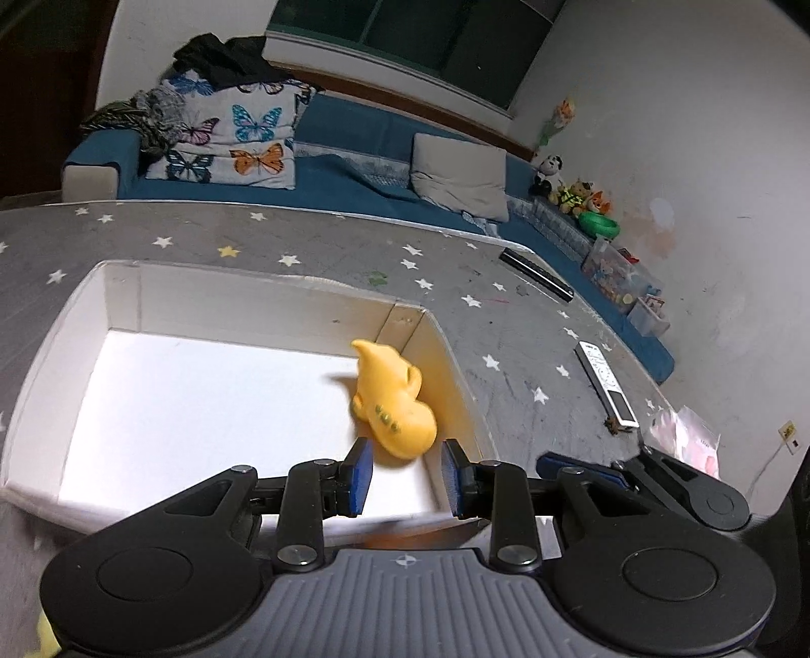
Q: Which has the larger distance to the camera, the white remote or the yellow chick plush at x=403, y=423? Answer in a sentence.
A: Between the white remote and the yellow chick plush at x=403, y=423, the greater distance from the camera belongs to the white remote.
Q: How much jaw opening does the yellow chick plush at x=403, y=423 require? Answer in a sentence.
A: The physical width of the yellow chick plush at x=403, y=423 comes out to 2.2 inches.
Q: How far is the yellow chick plush at x=403, y=423 located from the white remote at x=622, y=419? Answer in a sentence.
A: The Euclidean distance from the yellow chick plush at x=403, y=423 to the white remote at x=622, y=419 measures 13.3 inches.
Q: How long is the yellow chick plush at x=403, y=423 physically? Answer in a sentence.
A: The length of the yellow chick plush at x=403, y=423 is about 3.7 inches.
